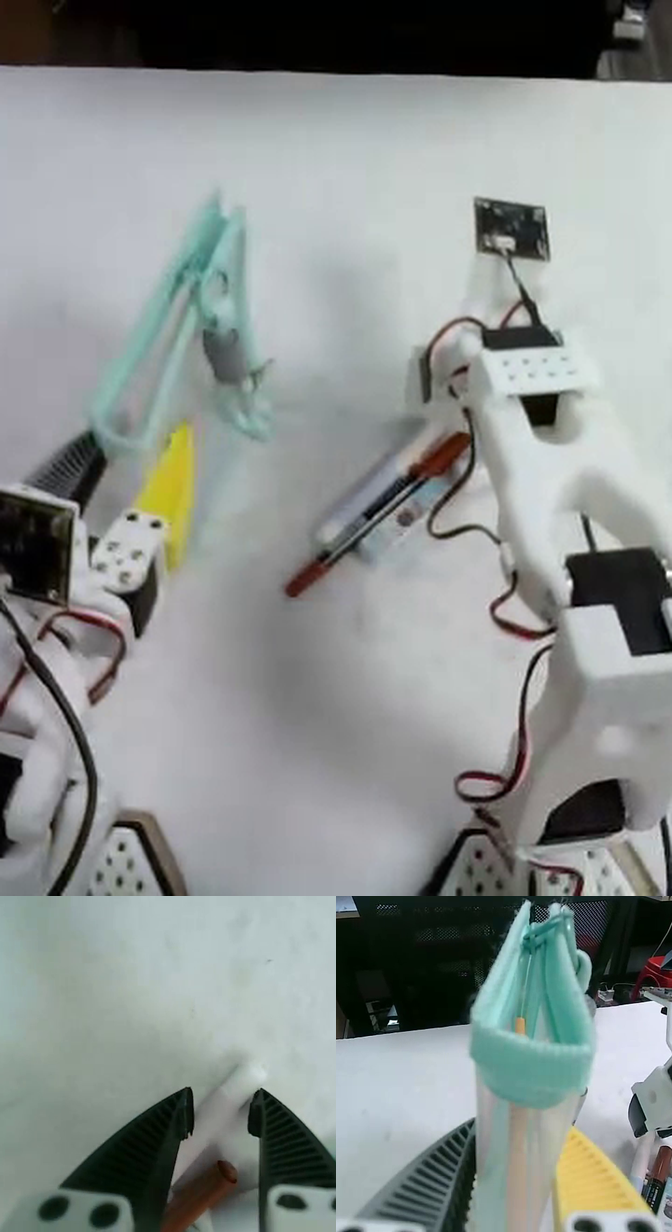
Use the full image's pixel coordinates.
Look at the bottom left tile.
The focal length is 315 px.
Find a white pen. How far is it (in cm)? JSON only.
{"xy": [236, 1083], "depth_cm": 15.0}
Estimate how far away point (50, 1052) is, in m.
0.159
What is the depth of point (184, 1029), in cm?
15.1
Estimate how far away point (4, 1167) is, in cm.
16.2
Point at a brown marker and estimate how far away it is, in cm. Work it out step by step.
Pixel: (202, 1193)
Edge pixels: (185, 1184), (206, 1209)
Apparent size = sqrt((206 - 185)^2 + (1209 - 1184)^2) = 33 px
Actual size: about 1.6 cm
Depth = focal length * actual size / apparent size = 315 * 1.6 / 33 = 15.3 cm
